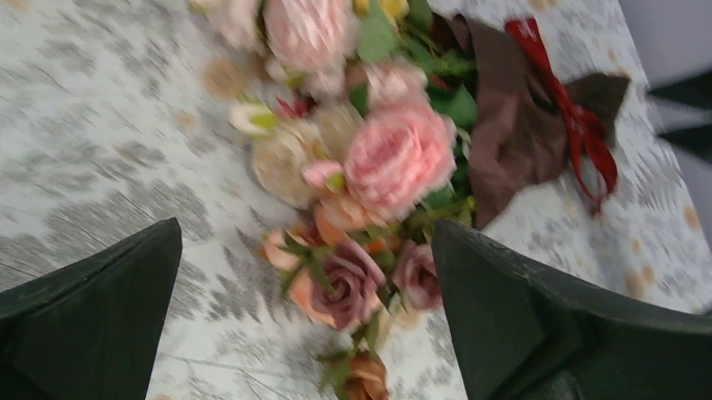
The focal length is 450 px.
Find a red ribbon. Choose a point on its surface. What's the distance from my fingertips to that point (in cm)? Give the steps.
Where the fingertips would meet: at (306, 230), depth ≈ 14.9 cm
Red ribbon: at (587, 135), depth ≈ 50.2 cm
Forward = object depth - fingertip depth = 50.2 - 14.9 = 35.3 cm
Right of the fingertips ≈ 31.4 cm
Down from the fingertips ≈ -6.3 cm
Straight-line distance = √(forward² + right² + down²) = √(35.3² + 31.4² + (-6.3)²) = 47.7 cm
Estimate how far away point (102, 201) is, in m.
0.303
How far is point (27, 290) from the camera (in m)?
0.085
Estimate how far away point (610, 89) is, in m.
0.539
